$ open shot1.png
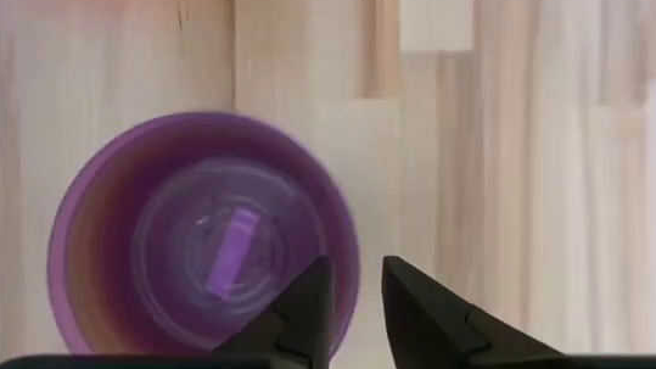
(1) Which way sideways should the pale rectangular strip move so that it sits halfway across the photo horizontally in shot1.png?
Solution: left
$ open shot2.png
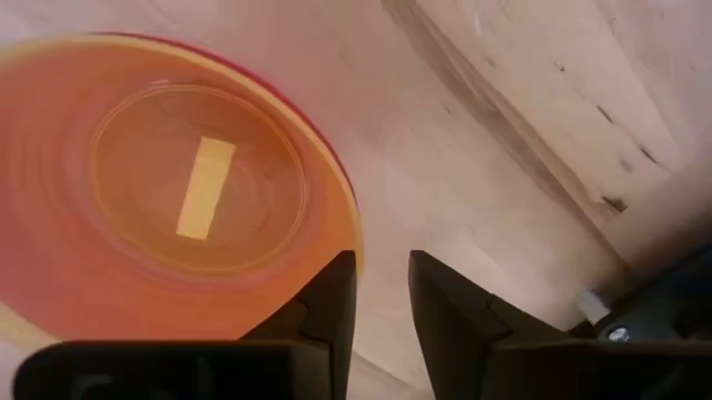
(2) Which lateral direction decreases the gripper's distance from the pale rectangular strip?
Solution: left
